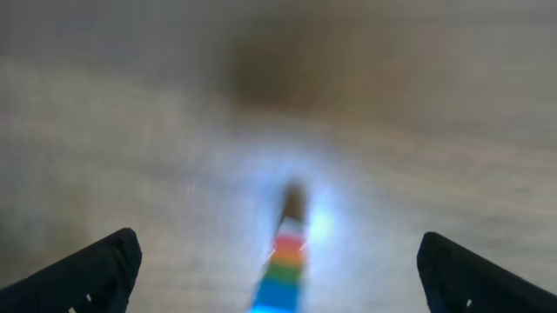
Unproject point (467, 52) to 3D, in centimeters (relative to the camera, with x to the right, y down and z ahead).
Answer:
(15.9, -8.9, 23.6)

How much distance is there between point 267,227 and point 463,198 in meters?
0.176

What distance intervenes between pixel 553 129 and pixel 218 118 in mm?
286

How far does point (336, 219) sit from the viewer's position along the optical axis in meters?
0.262

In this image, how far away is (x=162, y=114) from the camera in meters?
0.266

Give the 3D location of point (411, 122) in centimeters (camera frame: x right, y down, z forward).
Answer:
(11.6, -3.3, 24.7)

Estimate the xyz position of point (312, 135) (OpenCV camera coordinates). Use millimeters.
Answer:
(31, -22, 256)

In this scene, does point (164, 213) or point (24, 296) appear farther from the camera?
point (164, 213)

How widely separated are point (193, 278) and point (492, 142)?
0.994 ft

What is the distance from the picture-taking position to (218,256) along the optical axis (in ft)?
0.913

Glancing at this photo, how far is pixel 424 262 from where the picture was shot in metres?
0.096

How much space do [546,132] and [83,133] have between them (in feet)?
1.371

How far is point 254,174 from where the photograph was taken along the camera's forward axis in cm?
26.5

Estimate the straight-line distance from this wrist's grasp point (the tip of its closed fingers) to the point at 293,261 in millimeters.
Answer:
118

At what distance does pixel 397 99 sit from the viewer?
0.247 m

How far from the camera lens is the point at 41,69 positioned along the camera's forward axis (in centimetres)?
27.6

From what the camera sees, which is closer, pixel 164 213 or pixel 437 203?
pixel 437 203

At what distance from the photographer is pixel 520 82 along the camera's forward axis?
0.771 feet

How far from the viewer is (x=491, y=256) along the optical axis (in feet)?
0.827

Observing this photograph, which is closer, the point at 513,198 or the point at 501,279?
the point at 501,279

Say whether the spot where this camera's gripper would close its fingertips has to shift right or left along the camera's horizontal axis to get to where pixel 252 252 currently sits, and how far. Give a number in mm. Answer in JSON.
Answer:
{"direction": "left", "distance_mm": 24}

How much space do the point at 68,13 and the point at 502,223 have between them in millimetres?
440

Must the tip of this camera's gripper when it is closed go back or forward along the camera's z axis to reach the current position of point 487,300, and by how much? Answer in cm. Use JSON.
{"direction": "back", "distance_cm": 3.2}

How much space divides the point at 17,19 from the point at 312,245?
1.159 feet

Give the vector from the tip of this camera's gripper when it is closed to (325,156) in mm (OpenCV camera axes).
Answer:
(43, -33, 157)
